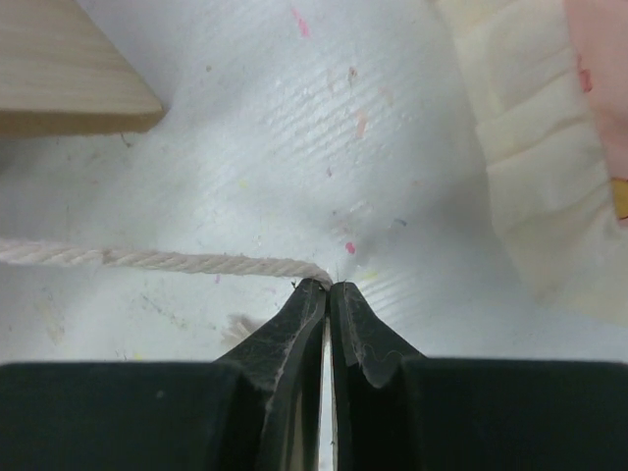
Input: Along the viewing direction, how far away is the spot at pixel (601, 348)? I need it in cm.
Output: approx. 18.1 cm
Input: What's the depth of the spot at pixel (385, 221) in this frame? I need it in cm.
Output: approx. 18.9 cm
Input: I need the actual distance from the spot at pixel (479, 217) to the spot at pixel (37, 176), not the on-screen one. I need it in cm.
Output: approx. 21.7 cm
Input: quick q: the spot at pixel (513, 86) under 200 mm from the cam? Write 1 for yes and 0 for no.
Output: 1
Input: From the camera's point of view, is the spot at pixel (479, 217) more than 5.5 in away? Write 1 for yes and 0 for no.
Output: 1
